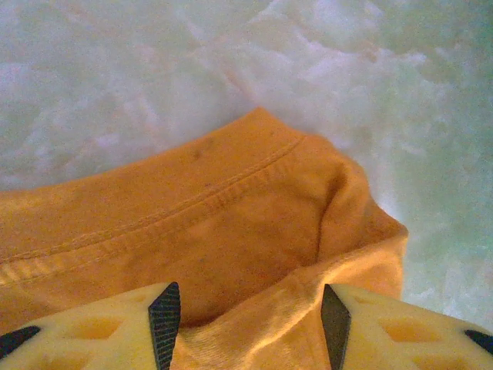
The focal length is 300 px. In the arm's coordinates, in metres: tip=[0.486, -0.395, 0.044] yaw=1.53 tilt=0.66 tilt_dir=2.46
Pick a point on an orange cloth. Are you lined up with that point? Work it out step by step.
Orange cloth: at (231, 223)
Spot straight below the gripper: (228, 264)
Error right in the picture ~ 0.000 m
Error up in the picture ~ 0.015 m
Picture right, in the arm's axes = (cos(yaw), sin(yaw)) = (cos(1.53), sin(1.53)) = (0.041, 0.999)
Picture up, in the arm's axes = (-sin(yaw), cos(yaw)) = (-0.999, 0.041)
Move = error right * picture right + error up * picture up = 0.000 * (0.041, 0.999) + 0.015 * (-0.999, 0.041) = (-0.015, 0.001) m
New position = tip + move = (0.486, -0.395) + (-0.015, 0.001) = (0.471, -0.394) m
Distance to move = sqrt((-0.015)**2 + 0.001**2) = 0.015 m
Lined up (within 0.02 m)? 0.015 < 0.02, so yes
